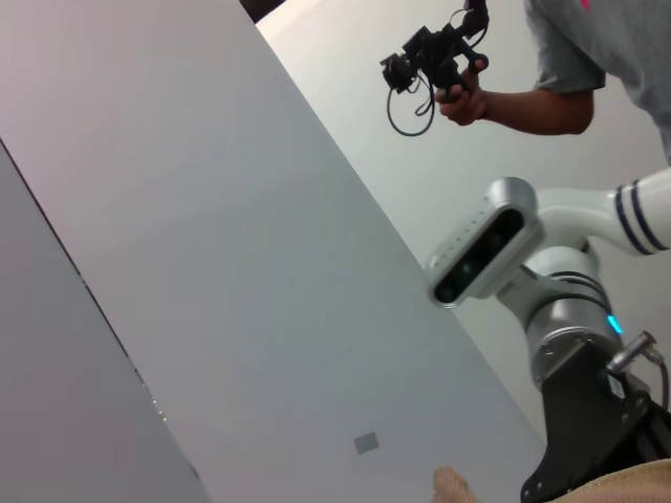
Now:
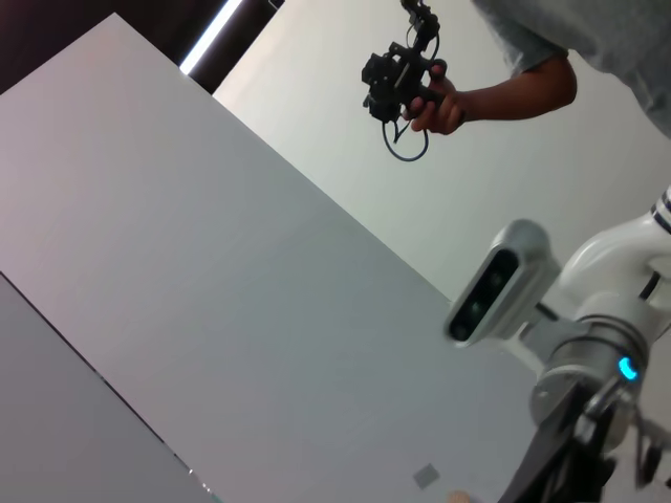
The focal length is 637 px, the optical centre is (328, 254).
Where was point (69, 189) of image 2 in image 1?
[89, 74]
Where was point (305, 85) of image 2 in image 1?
[342, 45]
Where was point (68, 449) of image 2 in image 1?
[26, 327]
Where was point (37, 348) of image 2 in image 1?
[18, 222]
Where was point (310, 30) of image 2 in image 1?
out of view
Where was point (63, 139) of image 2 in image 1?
[95, 24]
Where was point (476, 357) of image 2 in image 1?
[443, 345]
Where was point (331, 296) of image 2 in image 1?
[321, 249]
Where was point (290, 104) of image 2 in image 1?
[322, 60]
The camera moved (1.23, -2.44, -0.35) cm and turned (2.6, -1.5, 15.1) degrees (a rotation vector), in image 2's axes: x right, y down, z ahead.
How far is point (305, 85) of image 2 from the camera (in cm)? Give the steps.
Match in image 1: (342, 45)
Lens distortion: small
Corrected for the turn = (342, 45) rotated by (-2.6, 1.5, -15.1) degrees = (308, 78)
Shift in y = 78 - 85 = -7 px, too small to triangulate
Depth by eye ≈ 261.1 cm
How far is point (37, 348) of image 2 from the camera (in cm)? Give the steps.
Match in image 1: (18, 222)
Lens distortion: small
Corrected for the turn = (18, 222) rotated by (-2.6, 1.5, -15.1) degrees = (44, 330)
Shift in y = 330 - 348 = -18 px
Pixels from centre = 330 - 254 = 76 px
Depth = (focal length × move down - pixels from centre × move ahead) / shift = (637 × (-2.44) - 76 × (-0.35)) / (-18) = (-1554.28 - (-26.6)) / (-18) = -1527.68 / (-18) = 84.9 cm
